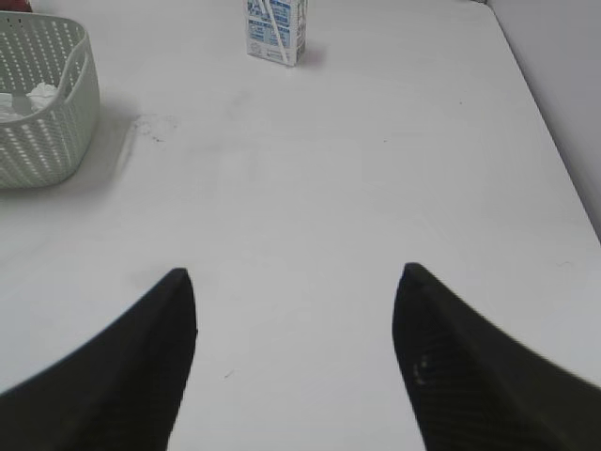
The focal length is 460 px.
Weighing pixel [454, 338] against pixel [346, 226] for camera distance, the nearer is pixel [454, 338].
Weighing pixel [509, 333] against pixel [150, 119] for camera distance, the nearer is pixel [509, 333].
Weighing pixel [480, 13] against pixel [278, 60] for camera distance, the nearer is pixel [278, 60].
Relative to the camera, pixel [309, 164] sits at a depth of 18.2 inches.
